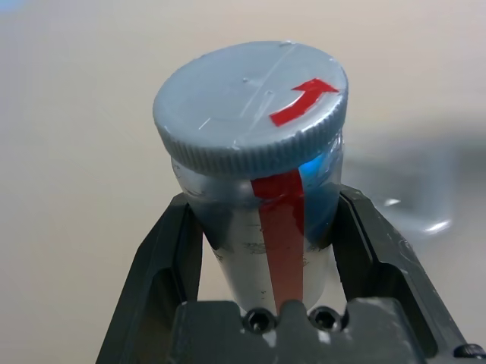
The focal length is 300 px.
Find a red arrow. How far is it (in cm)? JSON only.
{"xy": [314, 87], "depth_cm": 7.7}
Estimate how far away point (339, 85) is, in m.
0.08
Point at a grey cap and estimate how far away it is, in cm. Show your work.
Location: (250, 110)
Endpoints: (159, 131), (347, 89)
Apparent span = √((347 - 159)² + (131 - 89)²) = 193 px
Actual span ≈ 5.0 cm
Distance from the camera = focal length × actual span / apparent span = 300 × 5.0 / 193 = 7.8 cm
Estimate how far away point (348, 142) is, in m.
0.32
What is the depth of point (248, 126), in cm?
7.3
